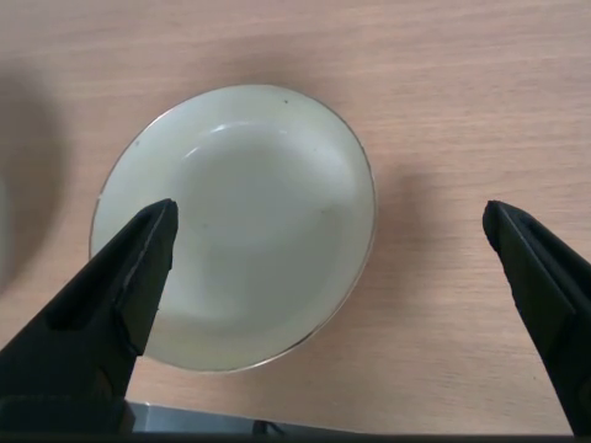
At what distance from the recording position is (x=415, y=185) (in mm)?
234

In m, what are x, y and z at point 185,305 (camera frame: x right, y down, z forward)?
(-0.064, 0.049, 0.236)

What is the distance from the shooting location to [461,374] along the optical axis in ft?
0.627

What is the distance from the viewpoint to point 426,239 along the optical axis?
0.722ft

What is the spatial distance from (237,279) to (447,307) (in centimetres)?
11.7

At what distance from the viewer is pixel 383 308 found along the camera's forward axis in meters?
0.212

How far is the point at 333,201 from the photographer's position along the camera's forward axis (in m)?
0.235

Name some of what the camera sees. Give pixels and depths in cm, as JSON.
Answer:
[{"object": "empty dish", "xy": [238, 295], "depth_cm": 23.1}]

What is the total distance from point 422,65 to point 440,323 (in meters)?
0.170

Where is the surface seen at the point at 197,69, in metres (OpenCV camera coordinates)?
(-0.077, -0.121, 0.321)

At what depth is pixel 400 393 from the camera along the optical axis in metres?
0.195

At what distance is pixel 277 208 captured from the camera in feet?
0.793

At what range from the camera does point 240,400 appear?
0.700 ft

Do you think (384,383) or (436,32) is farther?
(436,32)

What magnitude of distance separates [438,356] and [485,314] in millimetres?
32
